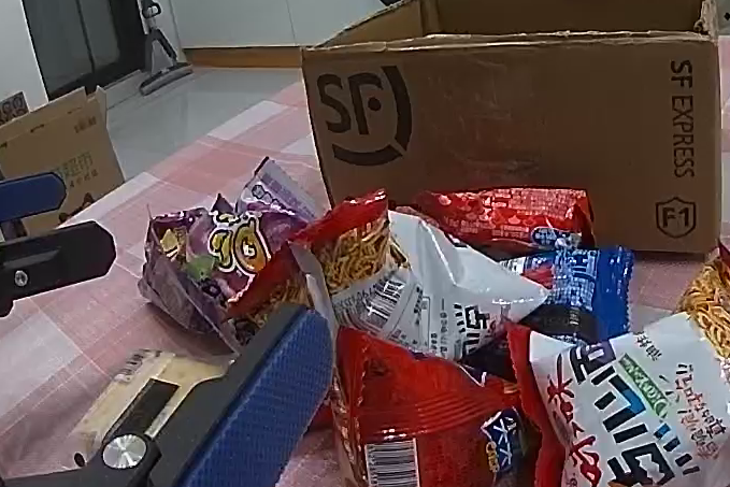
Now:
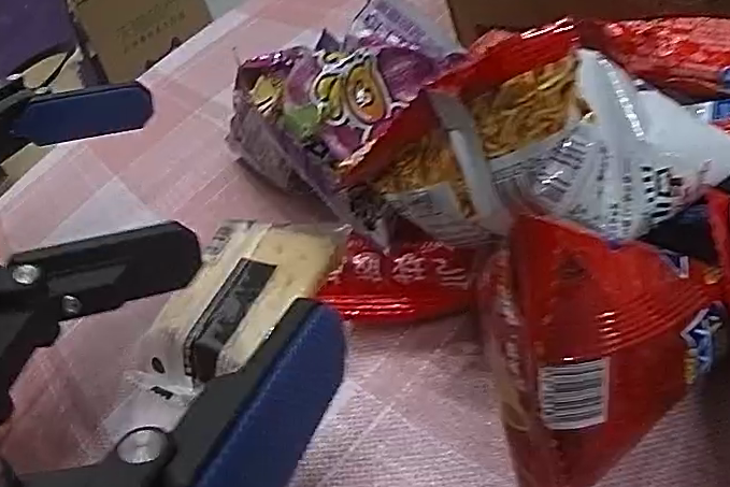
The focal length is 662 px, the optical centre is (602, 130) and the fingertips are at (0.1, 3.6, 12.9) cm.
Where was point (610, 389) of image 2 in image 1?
[420, 466]
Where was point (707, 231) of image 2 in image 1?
[507, 355]
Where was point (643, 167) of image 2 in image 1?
[455, 305]
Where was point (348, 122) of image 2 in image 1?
[236, 270]
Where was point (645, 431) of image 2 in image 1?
out of view
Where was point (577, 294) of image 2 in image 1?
[384, 385]
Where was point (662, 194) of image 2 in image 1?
[471, 326]
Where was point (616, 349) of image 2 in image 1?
[422, 433]
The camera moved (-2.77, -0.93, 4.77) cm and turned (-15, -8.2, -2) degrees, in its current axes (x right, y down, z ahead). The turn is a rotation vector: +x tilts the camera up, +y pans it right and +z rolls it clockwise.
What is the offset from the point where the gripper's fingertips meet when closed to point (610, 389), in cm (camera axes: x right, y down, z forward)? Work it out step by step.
Match in image 1: (420, 466)
Lens distortion: too large to triangulate
Depth by eye ≈ 12.6 cm
Right of the camera ≈ 0.2 cm
Down from the camera ≈ 5.2 cm
Offset = (right, down, depth) − fingertips = (0.2, 5.2, 12.6) − (0.1, 3.6, 12.9) = (0.1, 1.6, -0.3) cm
Between the fingers? maybe
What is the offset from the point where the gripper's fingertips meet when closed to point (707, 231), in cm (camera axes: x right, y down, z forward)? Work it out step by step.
Match in image 1: (507, 355)
Lens distortion: too large to triangulate
Depth by eye ≈ 16.2 cm
Right of the camera = (x − centre x) × depth / focal length = (707 − 602) × 16.2 / 662 = 2.6 cm
Down from the camera = (y − centre y) × depth / focal length = (231 − 130) × 16.2 / 662 = 2.5 cm
Offset = (right, down, depth) − fingertips = (2.6, 2.5, 16.2) − (0.1, 3.6, 12.9) = (2.5, -1.1, 3.3) cm
Between the fingers? no
